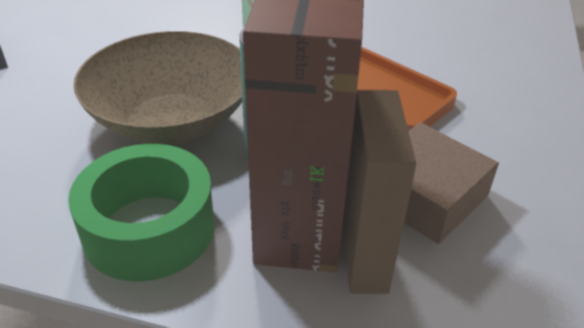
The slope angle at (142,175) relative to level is 90°.
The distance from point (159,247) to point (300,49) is 190 millimetres.
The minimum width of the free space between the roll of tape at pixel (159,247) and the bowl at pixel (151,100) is 13 millimetres.
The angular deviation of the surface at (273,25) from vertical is 90°.
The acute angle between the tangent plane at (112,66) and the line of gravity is 32°.
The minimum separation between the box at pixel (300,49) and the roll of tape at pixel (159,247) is 38 millimetres.
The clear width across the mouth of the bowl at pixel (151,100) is 166 millimetres.
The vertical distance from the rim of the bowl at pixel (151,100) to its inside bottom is 54 millimetres.
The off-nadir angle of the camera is 49°.
